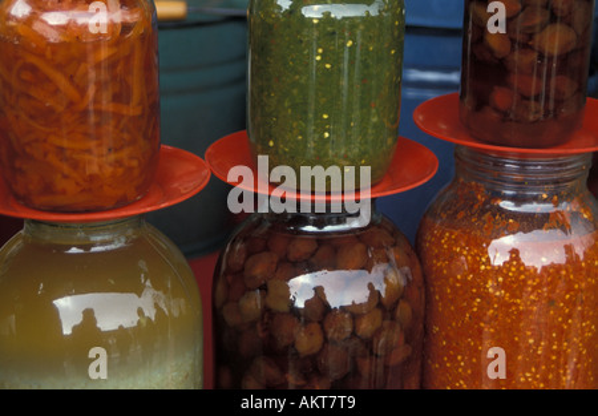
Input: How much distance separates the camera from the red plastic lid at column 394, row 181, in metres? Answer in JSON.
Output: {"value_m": 0.920}
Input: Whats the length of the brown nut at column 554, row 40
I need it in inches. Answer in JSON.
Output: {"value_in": 1.2}
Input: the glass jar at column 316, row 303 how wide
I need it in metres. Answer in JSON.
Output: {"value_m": 0.148}
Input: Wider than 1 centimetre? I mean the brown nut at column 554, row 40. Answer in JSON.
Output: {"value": true}
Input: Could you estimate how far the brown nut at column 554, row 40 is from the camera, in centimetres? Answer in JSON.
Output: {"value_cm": 89.5}
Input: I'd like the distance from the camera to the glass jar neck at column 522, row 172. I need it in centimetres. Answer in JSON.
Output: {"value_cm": 95.8}
